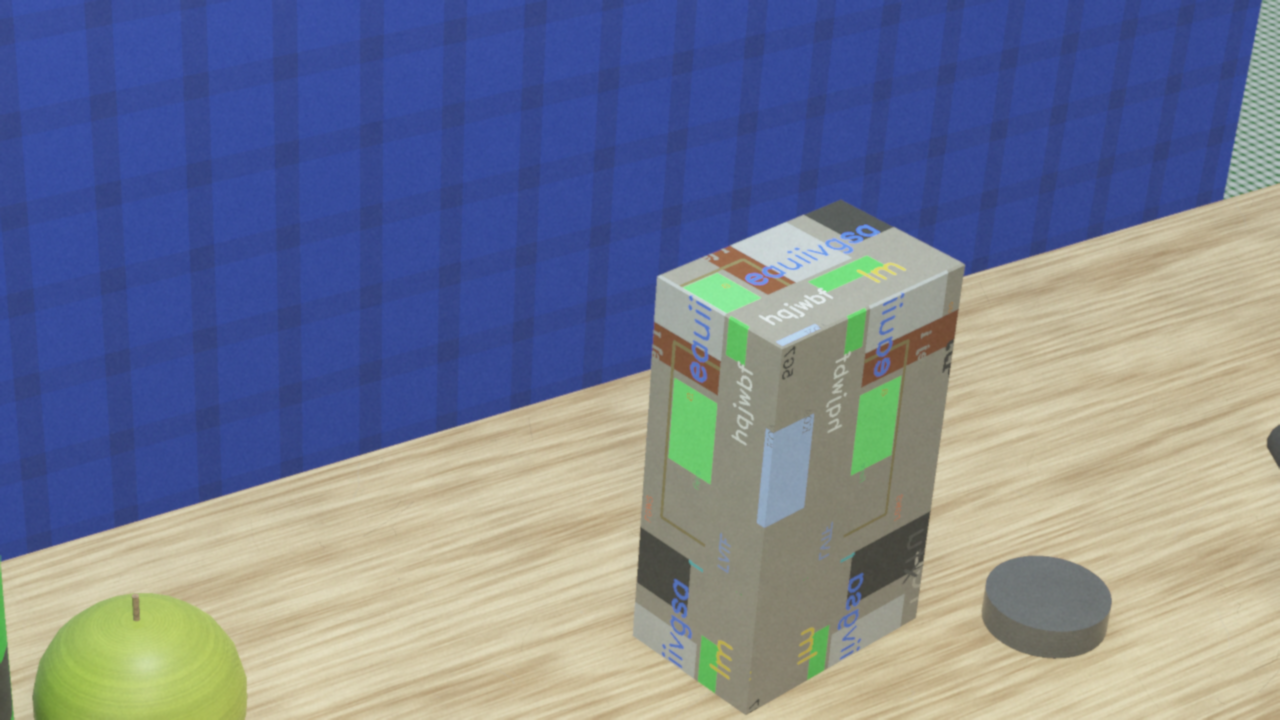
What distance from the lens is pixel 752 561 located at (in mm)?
963

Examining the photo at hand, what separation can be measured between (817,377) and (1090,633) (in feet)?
0.602

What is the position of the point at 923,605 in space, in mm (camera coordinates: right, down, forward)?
(114, 98, 1064)

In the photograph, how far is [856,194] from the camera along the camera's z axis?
1.604 m

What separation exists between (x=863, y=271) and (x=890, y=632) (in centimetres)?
16.4

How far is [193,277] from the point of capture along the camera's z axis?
1.363 metres

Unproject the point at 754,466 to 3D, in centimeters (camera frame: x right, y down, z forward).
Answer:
(4.1, 3.8, 94.4)

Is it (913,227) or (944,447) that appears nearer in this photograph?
(944,447)

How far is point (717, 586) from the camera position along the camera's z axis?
0.984 metres

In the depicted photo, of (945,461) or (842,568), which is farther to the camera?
(945,461)

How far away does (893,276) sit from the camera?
0.958m

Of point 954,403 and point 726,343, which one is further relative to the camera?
point 954,403

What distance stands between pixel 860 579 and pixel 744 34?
550mm

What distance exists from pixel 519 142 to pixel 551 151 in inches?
0.91

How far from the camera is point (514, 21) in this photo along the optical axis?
4.589 ft

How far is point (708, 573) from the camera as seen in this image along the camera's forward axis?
3.232 ft

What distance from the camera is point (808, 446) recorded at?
94.9 centimetres
